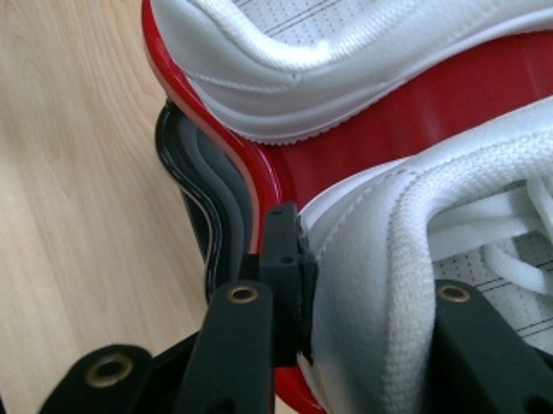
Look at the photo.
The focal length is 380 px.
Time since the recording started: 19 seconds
I'm wondering how far the red shelf @ (460,111) is from the spot at (99,330).
I'd say 44.5cm.

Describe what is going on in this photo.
A black gripper is at the heel of a white shoe, with another white shoe beside it. The shoes are over a glossy red piece with a curved edge, with a similar black piece beneath it. A light wood-grain surface is visible on the left.

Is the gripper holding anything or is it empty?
The gripper appears to be closed around the heel of a white shoe.

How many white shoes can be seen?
Two

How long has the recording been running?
19 seconds

